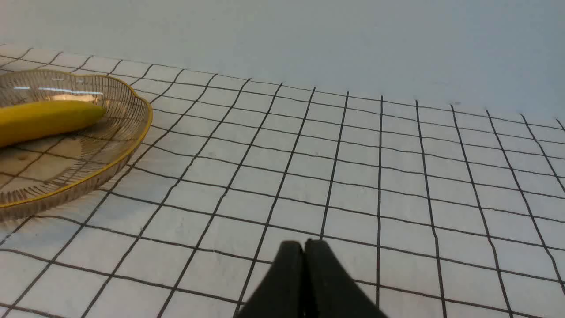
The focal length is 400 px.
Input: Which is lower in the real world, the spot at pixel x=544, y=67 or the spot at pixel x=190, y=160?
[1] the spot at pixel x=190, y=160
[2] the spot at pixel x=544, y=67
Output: [1]
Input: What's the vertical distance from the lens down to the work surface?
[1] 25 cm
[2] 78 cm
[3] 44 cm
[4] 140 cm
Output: [1]
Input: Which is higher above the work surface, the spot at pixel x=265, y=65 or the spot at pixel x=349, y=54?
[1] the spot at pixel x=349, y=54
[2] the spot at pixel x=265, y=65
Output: [1]
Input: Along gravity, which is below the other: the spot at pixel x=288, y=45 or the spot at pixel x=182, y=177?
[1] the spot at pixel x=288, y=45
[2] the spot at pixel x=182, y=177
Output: [2]
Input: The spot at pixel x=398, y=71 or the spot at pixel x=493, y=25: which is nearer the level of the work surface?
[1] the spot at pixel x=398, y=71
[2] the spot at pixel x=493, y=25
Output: [1]
